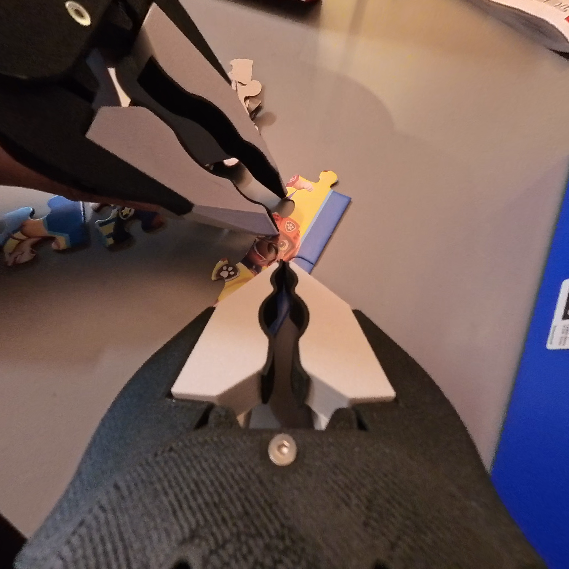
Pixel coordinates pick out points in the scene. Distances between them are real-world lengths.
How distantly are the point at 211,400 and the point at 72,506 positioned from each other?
30 millimetres

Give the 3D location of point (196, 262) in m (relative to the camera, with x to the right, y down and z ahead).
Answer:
(-0.060, -0.015, 0.162)

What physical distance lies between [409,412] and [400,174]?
16.6cm

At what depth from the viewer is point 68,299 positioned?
0.520 feet

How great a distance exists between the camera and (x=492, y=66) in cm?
19.3

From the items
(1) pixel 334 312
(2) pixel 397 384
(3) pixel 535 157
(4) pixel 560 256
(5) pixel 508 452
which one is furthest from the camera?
(3) pixel 535 157

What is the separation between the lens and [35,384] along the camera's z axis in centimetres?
14.5

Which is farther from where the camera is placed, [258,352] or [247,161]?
[247,161]

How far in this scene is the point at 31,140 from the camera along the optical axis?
0.07 m

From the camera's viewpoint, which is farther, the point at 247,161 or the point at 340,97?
the point at 340,97

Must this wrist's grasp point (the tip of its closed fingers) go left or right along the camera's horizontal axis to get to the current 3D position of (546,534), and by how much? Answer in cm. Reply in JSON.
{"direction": "right", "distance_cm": 9.3}

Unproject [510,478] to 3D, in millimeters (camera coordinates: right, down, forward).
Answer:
(102, 88, 108)

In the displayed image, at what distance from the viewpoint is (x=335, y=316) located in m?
0.09

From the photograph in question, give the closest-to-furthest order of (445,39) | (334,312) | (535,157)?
1. (334,312)
2. (535,157)
3. (445,39)

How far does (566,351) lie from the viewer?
0.11 metres

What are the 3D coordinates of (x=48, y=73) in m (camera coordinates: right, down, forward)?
(-0.069, -0.062, 0.070)

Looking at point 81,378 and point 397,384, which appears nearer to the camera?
point 397,384

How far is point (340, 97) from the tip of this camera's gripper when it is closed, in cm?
15.1

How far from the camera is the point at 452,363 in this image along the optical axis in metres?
0.14

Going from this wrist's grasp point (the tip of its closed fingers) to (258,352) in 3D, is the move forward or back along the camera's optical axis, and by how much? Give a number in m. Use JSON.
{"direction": "back", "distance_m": 0.076}

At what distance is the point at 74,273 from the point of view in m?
0.16

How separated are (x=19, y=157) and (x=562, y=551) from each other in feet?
0.70

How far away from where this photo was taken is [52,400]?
0.466 feet

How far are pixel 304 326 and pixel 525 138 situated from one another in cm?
22.1

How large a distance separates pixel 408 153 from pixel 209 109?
5.57 inches

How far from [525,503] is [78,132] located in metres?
0.22

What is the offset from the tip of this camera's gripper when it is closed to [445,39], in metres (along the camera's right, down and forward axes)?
(0.138, -0.196, 0.052)
